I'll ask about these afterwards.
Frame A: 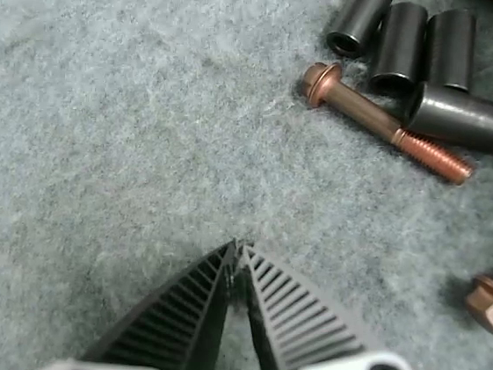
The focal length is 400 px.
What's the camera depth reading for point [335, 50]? 7.0 inches
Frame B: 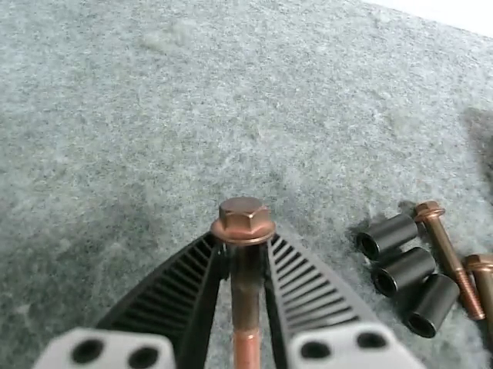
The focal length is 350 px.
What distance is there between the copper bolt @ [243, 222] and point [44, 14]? 10.4 inches
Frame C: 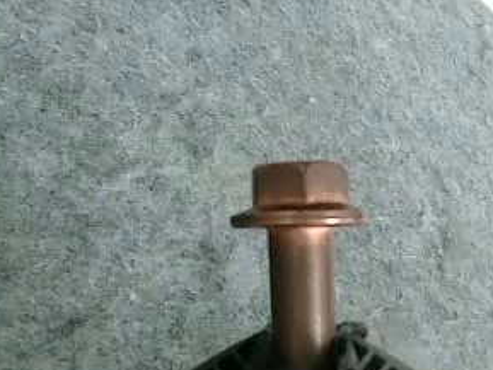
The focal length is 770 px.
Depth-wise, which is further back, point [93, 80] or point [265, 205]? Point [93, 80]
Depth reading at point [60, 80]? 8.9 inches
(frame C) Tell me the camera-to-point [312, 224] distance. 5.0 inches
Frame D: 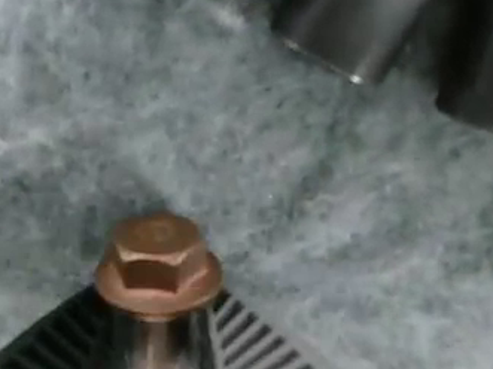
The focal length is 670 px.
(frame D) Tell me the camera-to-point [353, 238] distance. 4.6 inches
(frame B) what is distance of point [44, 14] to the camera 10.5 inches
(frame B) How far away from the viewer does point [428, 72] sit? 13.3 inches
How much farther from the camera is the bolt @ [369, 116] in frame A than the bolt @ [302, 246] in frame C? 1.1 inches
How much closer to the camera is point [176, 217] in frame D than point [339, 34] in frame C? 8.5 inches
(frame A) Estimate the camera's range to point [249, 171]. 6.8 inches
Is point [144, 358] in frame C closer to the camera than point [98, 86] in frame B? Yes
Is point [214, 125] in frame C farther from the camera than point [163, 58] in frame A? Yes
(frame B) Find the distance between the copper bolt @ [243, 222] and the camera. 4.2 inches
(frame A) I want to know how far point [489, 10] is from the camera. 6.4 inches
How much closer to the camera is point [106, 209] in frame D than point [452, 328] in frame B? 3.3 inches
